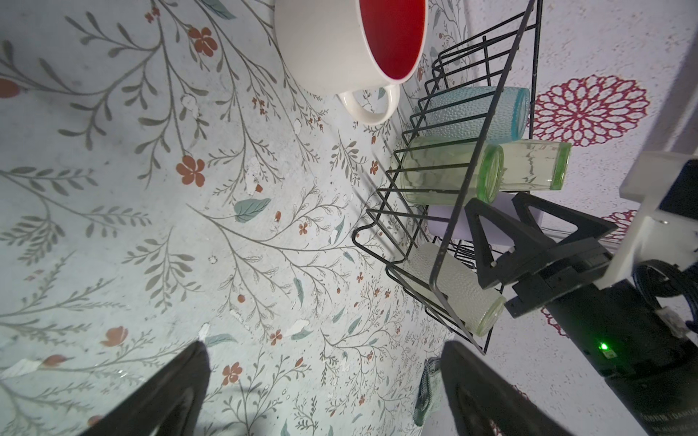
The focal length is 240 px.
How far into the scene is the spot at pixel (397, 261), counting from the camera, in cm? Return JSON.
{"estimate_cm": 36.5}
I'd like to know which is nearer the camera: the spot at pixel (366, 136) or the spot at pixel (263, 244). Return JSON.
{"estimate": "spot at pixel (263, 244)"}
What's the distance to the spot at pixel (506, 153) from the camera position, in cm? Return JSON.
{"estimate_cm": 35.1}
